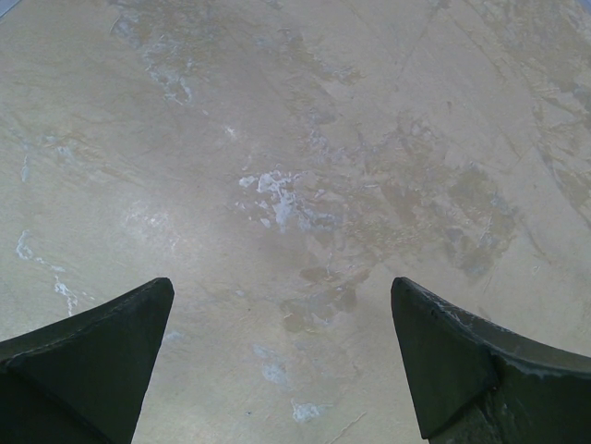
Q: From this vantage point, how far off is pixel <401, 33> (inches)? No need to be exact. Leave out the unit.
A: 12
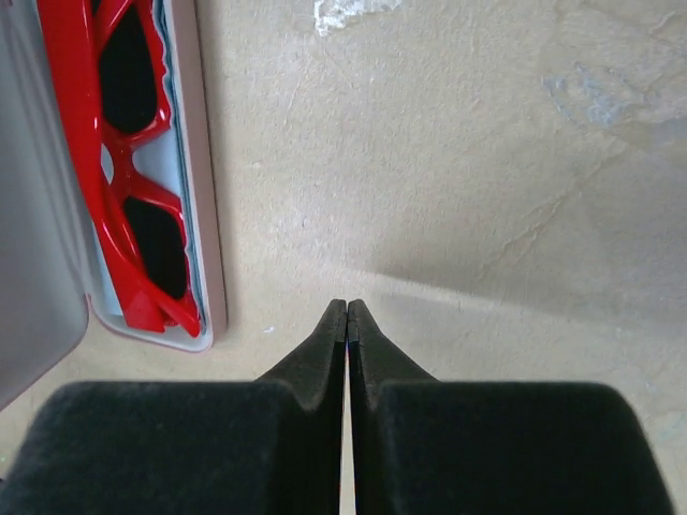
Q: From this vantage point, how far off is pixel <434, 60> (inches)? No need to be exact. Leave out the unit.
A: 5
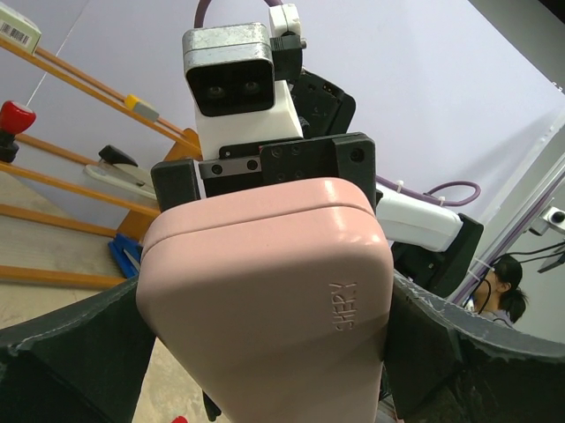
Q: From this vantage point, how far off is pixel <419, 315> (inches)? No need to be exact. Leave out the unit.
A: 4
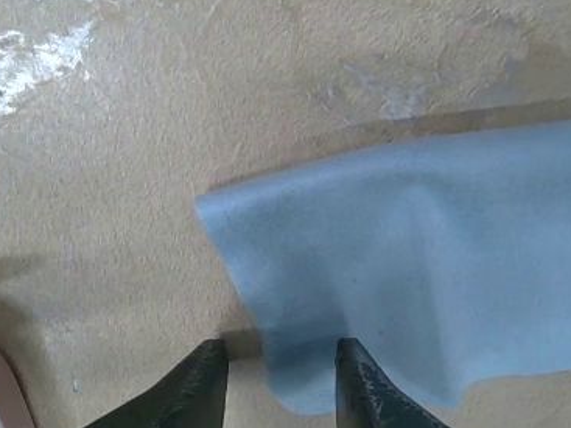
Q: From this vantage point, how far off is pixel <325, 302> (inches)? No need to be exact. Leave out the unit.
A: 6
